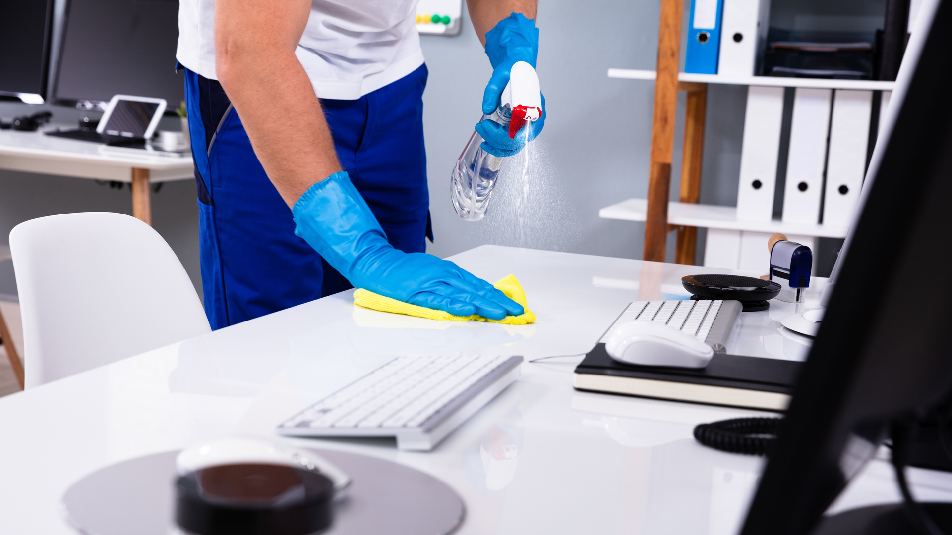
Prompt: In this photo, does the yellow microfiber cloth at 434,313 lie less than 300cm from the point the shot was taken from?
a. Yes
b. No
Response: a.

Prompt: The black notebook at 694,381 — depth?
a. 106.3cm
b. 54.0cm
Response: a.

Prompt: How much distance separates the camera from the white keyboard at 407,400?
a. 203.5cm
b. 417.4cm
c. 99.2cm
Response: c.

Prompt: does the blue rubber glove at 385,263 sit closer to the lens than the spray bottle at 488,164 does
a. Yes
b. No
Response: a.

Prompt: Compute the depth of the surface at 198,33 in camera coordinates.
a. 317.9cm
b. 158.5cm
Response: b.

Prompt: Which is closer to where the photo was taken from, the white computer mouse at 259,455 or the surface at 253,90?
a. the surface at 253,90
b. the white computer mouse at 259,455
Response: b.

